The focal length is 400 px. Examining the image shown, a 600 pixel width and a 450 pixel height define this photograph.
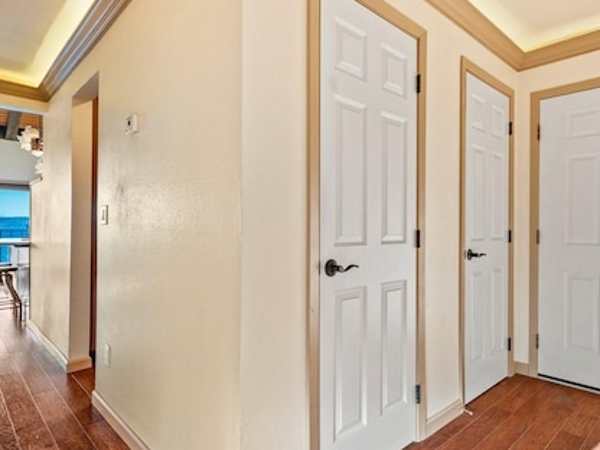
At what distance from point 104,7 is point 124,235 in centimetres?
130

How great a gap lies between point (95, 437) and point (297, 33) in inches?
89.2

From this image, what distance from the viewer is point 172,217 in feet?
5.93

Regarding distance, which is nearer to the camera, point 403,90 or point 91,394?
point 403,90

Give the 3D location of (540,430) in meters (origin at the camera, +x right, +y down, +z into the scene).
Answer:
(1.33, 1.14, 2.03)

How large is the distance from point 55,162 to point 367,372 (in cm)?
344

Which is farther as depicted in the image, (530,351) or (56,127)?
(56,127)

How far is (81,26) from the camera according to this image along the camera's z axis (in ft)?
8.93

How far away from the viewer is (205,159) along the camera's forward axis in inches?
61.7

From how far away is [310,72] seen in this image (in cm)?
154

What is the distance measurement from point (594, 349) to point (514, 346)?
55cm

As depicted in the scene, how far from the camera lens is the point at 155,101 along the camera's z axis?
198cm

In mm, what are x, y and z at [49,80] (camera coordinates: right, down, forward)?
(-2078, -1228, 3731)

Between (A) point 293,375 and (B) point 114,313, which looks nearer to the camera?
(A) point 293,375

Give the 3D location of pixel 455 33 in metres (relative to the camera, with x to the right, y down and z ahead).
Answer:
(0.94, -1.15, 2.30)

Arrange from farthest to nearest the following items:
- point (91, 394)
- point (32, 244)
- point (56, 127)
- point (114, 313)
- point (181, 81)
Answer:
point (32, 244), point (56, 127), point (91, 394), point (114, 313), point (181, 81)

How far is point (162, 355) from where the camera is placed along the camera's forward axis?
1.88 meters

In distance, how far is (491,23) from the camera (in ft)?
7.98

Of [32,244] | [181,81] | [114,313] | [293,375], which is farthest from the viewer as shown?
[32,244]

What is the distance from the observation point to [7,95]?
402 centimetres

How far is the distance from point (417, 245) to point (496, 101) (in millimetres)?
1434

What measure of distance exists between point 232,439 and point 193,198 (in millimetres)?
885

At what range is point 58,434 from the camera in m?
2.34
